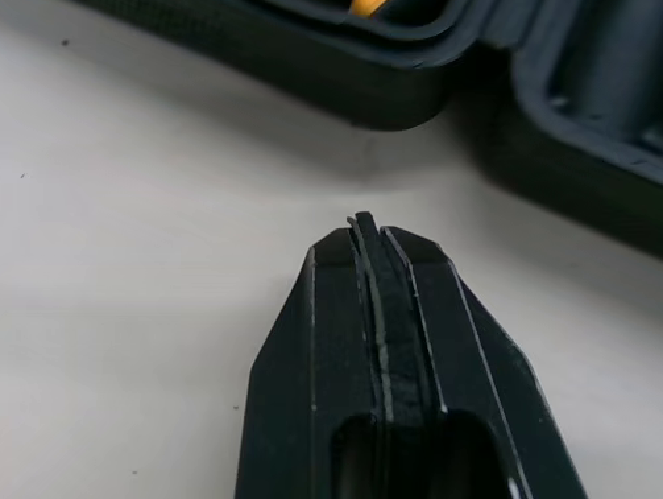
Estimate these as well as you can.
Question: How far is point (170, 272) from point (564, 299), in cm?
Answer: 8.0 centimetres.

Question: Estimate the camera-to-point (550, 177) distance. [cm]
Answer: 10.1 centimetres.

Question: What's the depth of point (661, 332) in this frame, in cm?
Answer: 9.7 centimetres.

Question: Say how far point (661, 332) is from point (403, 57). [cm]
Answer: 7.3 centimetres.

